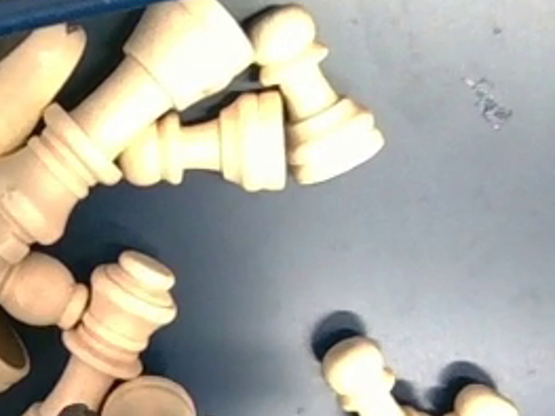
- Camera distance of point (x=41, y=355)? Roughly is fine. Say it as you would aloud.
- Seventeen centimetres
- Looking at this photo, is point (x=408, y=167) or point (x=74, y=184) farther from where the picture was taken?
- Point (x=408, y=167)
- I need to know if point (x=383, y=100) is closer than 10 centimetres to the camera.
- Nope
